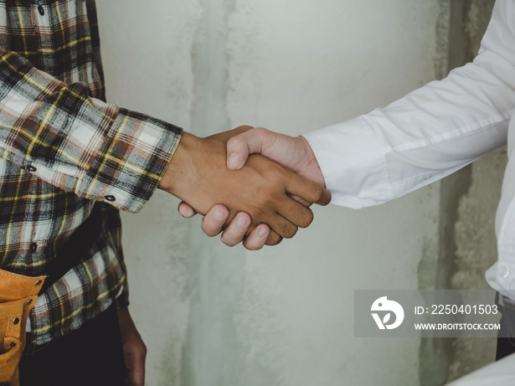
Camera distance of the shirt cuff near 131,161 (mm)?
817 millimeters from the camera.

